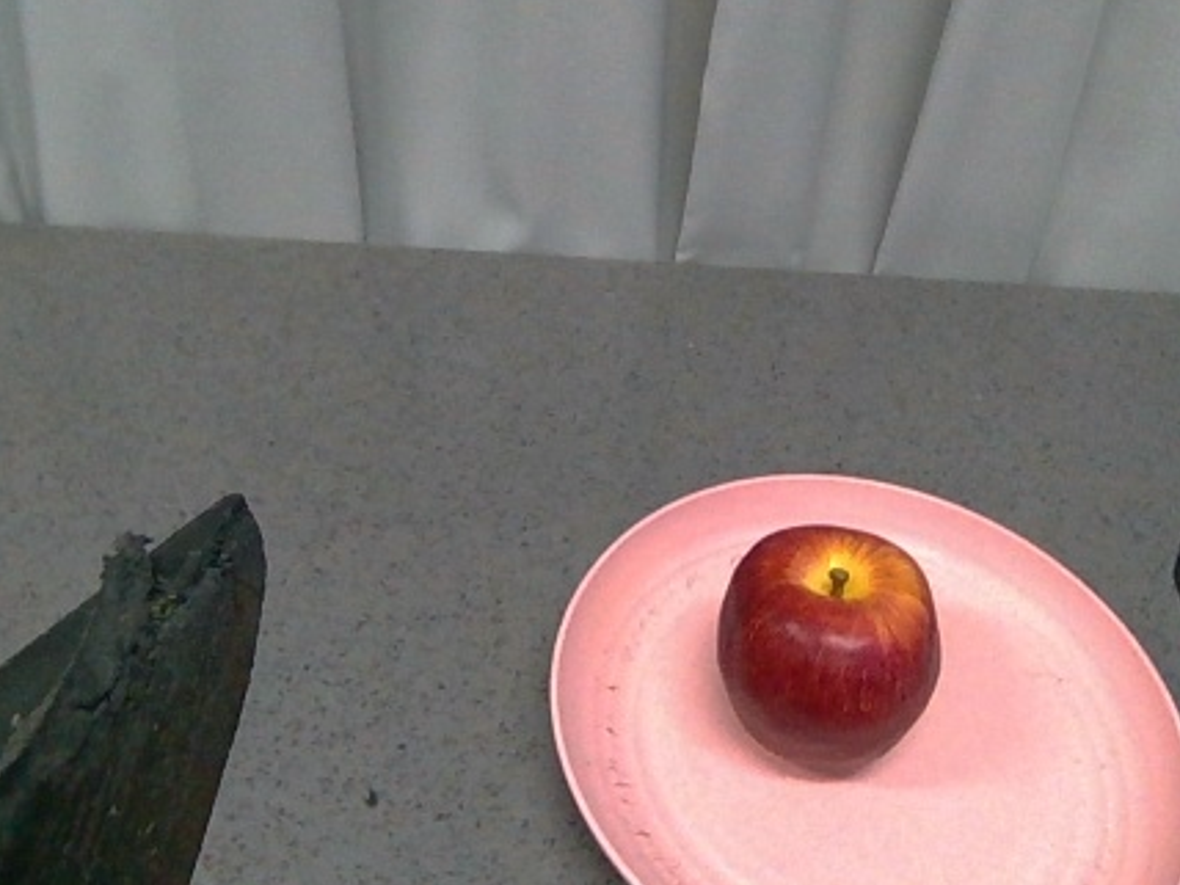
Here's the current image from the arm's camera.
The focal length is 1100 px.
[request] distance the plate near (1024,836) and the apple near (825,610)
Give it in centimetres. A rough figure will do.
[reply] That's roughly 11 centimetres.
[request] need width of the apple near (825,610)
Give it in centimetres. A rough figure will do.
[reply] Probably around 7 centimetres.
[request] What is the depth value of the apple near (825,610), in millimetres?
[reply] The apple near (825,610) sits about 361 millimetres away.
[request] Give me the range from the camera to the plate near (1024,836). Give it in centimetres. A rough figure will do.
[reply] Close to 37 centimetres.
